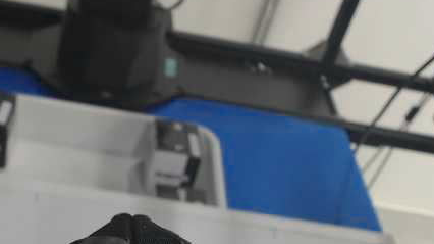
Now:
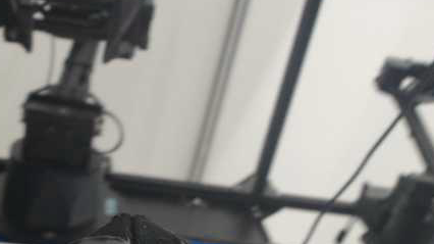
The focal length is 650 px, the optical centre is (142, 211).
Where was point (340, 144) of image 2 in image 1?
[420, 11]
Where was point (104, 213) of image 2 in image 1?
[163, 75]
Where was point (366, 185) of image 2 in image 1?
out of view
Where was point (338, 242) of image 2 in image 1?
[409, 119]
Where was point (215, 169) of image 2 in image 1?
[282, 30]
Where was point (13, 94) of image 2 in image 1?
out of view
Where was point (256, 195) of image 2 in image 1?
[326, 64]
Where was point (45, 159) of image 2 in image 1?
[105, 12]
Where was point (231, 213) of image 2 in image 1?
[298, 82]
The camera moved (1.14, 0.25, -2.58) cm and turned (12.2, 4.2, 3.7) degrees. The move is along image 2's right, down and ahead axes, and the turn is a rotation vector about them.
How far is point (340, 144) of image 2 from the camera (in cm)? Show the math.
Same point in image 1: (420, 11)
Lens distortion: small
Corrected for the turn = (420, 11) rotated by (-12.2, -4.2, -3.7) degrees = (347, 144)
Disparity in x = 347 - 340 = 7 px, too small to triangulate
Depth ≈ 166.8 cm
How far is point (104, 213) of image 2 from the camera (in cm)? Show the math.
Same point in image 1: (163, 75)
Lens distortion: small
Corrected for the turn = (163, 75) rotated by (-12.2, -4.2, -3.7) degrees = (111, 216)
Disparity in x = 111 - 104 = 7 px, too small to triangulate
Depth ≈ 86.6 cm
